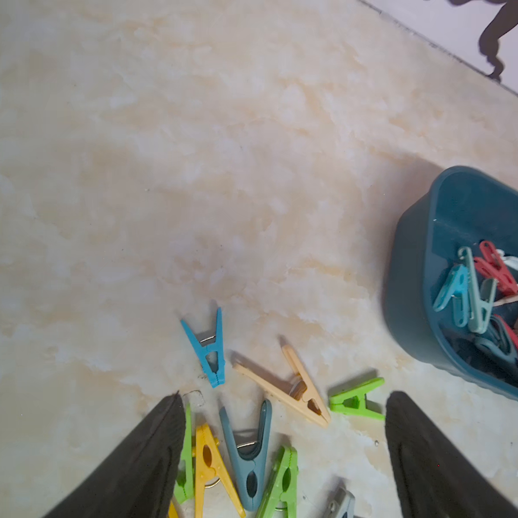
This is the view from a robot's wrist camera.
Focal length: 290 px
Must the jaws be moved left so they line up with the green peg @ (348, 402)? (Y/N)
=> N
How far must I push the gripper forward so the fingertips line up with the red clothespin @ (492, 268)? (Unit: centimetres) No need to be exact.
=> 19cm
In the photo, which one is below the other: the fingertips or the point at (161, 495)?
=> the point at (161, 495)
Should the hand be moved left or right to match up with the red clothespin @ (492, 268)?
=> right
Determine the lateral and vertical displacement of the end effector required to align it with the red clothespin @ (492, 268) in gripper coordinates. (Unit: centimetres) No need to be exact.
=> right by 21cm, then down by 6cm
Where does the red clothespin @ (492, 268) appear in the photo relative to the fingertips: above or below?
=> above
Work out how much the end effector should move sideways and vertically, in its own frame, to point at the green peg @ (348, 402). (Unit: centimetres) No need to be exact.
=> right by 5cm, then down by 11cm
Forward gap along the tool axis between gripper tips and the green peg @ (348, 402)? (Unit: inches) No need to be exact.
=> 3in
